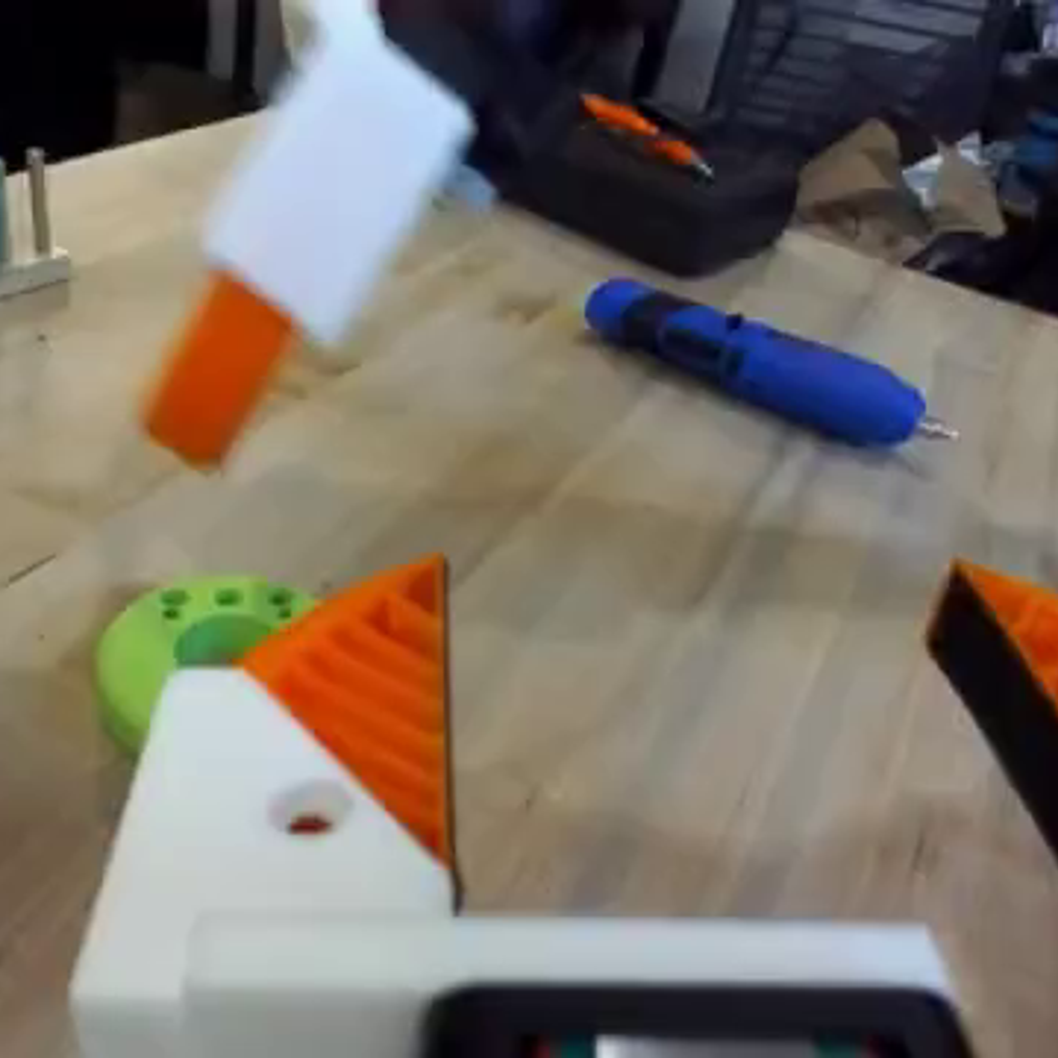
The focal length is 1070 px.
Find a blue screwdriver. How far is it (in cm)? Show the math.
Pixel: (792, 377)
Opposite edges: (589, 305), (957, 437)
Apparent span = √((957 - 589)² + (437 - 305)²) = 391 px
Physical span ≈ 23.9 cm
Distance = focal length · physical span / apparent span = 1070 · 23.9 / 391 = 65.4 cm
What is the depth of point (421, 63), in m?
0.242
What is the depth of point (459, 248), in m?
0.766
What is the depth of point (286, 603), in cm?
40.0
